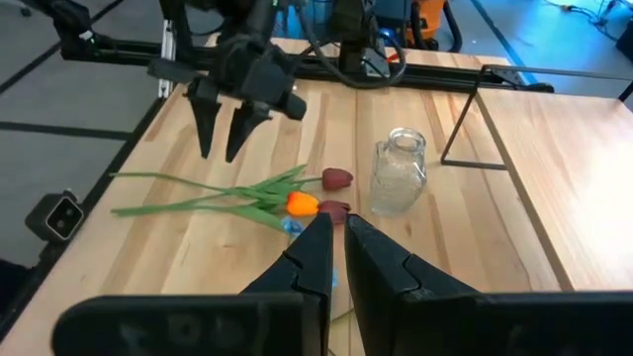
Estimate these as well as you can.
[request] how much further does the gripper need to advance to be level with the tulip stems at (180, 207)
(1) 31.5 cm
(2) 16.0 cm
[reply] (1) 31.5 cm
[request] How much do the fingers need to go left or right to get in line with the tulip stems at (180, 207)?
(1) left 20.2 cm
(2) right 20.2 cm
[reply] (1) left 20.2 cm
